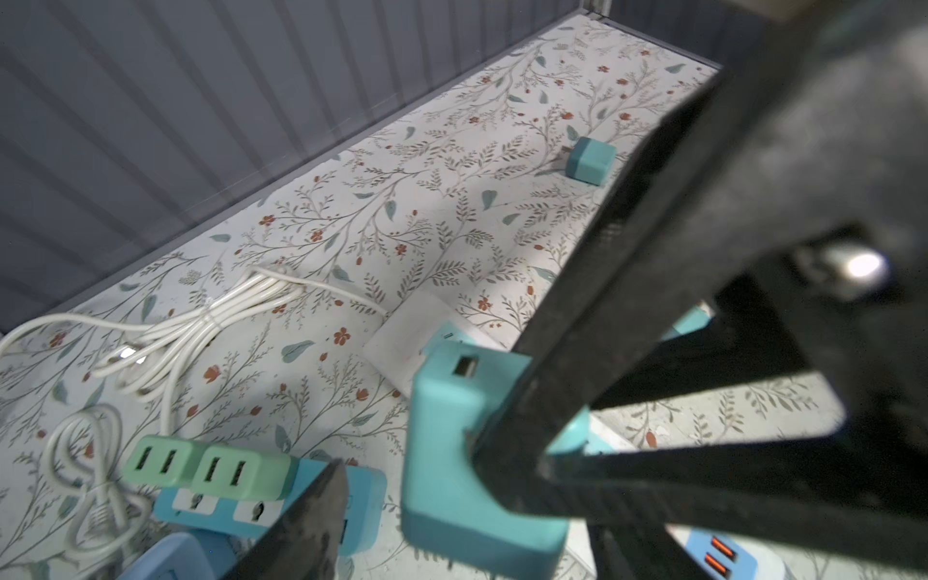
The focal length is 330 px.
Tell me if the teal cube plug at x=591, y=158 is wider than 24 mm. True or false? True.
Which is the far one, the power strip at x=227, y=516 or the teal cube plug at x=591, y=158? The teal cube plug.
